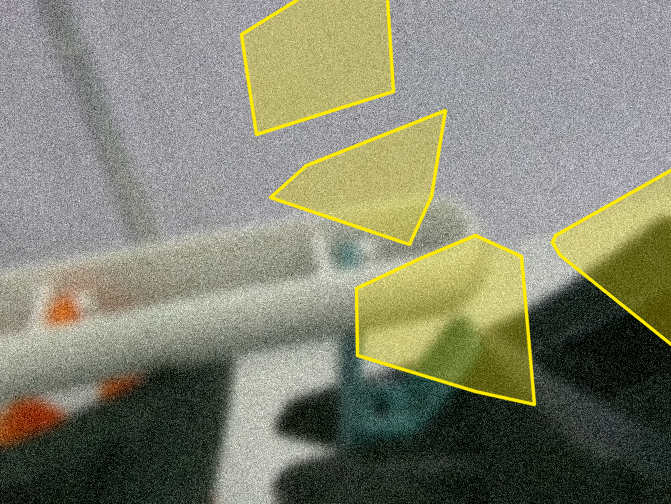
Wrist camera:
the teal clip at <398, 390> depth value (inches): 6.1
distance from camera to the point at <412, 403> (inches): 6.0
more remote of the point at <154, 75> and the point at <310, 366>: point at <310, 366>
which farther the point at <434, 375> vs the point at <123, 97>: point at <123, 97>
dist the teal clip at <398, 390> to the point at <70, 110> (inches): 16.8
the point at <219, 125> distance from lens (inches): 21.2
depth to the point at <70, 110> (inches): 19.0
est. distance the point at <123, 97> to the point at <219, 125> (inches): 3.3
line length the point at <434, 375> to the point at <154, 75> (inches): 16.7
